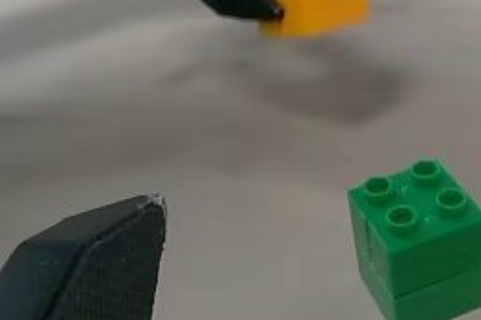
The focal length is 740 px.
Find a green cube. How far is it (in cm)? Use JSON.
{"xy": [418, 226], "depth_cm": 20.0}
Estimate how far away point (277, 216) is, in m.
0.27
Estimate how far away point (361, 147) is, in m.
0.29
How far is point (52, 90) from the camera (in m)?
0.36
